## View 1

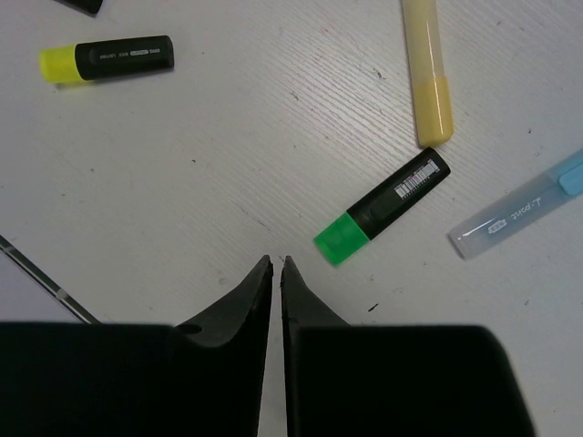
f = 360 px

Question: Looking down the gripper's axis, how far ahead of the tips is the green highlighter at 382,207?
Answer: 83 millimetres

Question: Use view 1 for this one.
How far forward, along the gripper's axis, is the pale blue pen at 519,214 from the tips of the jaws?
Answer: 72 millimetres

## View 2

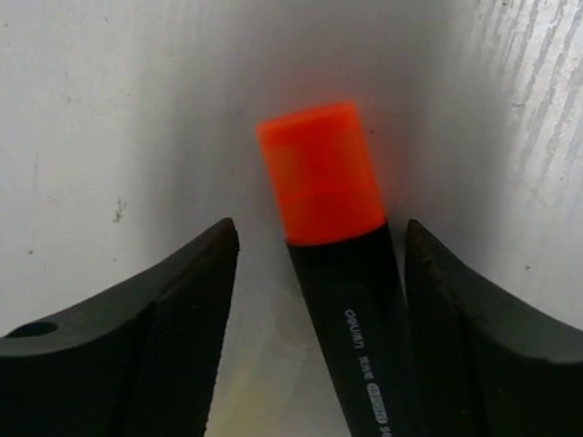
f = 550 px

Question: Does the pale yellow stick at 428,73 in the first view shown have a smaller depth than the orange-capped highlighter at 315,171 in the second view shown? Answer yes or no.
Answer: No

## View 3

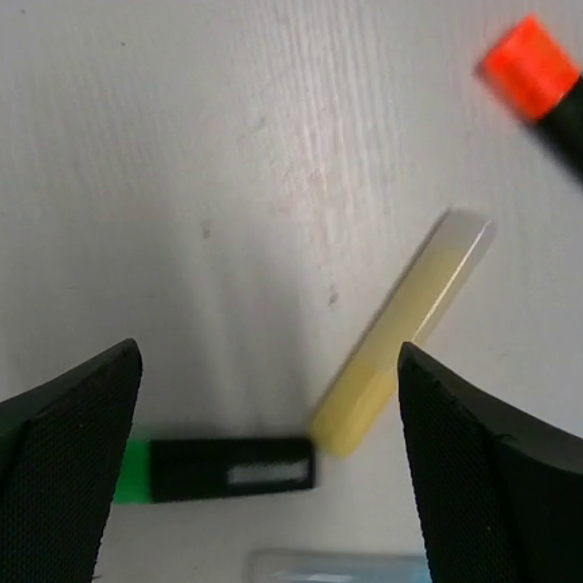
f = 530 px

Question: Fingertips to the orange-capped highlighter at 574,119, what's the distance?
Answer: 166 millimetres

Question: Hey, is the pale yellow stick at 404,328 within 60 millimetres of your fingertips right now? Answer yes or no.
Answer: No

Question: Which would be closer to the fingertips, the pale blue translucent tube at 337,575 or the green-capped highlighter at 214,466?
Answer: The green-capped highlighter

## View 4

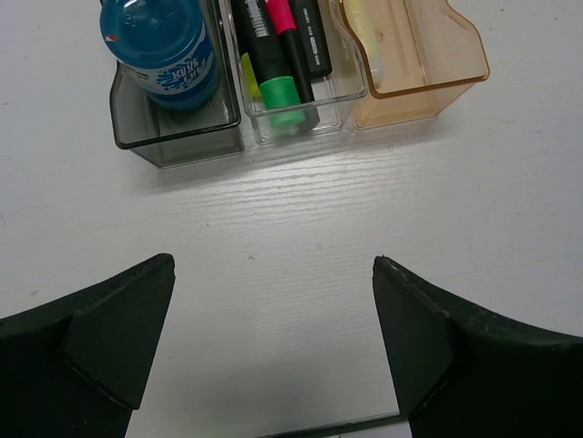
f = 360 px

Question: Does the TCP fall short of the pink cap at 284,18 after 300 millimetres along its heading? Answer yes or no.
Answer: No

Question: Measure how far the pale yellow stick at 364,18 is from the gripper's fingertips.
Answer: 249 millimetres

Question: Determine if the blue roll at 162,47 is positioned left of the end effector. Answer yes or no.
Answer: Yes

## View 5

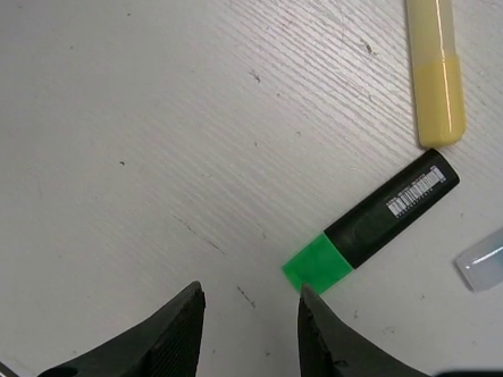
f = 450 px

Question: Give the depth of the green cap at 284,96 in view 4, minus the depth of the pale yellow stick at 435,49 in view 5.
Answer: 41 millimetres

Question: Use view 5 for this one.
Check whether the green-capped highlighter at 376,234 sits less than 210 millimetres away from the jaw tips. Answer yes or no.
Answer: Yes

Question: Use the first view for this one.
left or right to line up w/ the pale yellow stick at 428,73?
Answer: Right

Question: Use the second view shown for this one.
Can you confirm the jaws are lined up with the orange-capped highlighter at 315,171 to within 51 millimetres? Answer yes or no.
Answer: Yes

